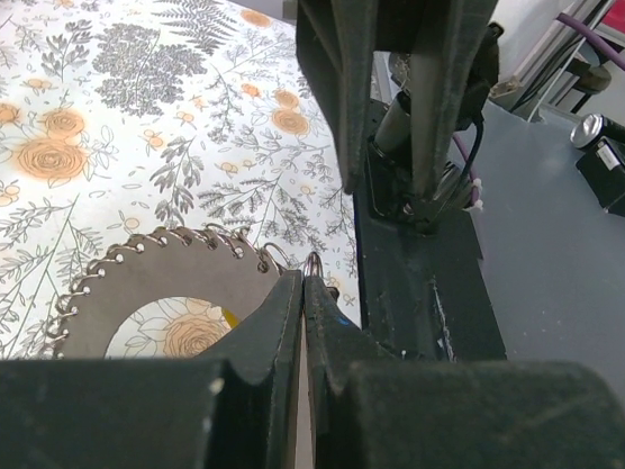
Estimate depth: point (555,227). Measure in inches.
19.7 inches

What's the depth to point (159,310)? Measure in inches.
10.3 inches

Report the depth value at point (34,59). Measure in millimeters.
363 millimeters

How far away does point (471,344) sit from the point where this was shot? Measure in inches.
13.2 inches

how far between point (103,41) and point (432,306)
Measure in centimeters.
38.8 centimeters

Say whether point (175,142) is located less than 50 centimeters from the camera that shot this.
yes

